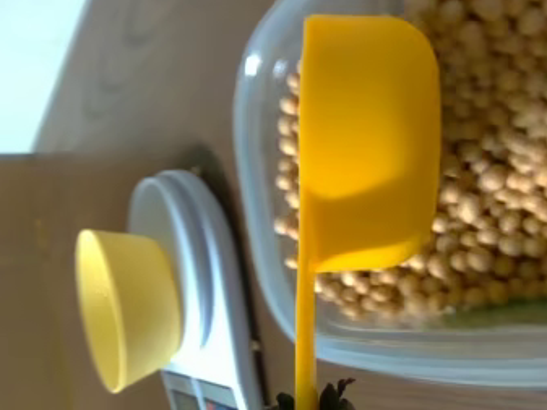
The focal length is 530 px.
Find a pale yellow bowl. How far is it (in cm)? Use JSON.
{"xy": [125, 274], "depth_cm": 34.1}
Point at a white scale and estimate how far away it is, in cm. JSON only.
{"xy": [211, 384], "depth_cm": 38.7}
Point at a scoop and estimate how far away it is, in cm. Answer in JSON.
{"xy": [370, 93], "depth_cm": 11.7}
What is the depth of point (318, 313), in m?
0.182
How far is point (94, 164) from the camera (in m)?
0.660
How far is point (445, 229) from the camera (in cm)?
15.8
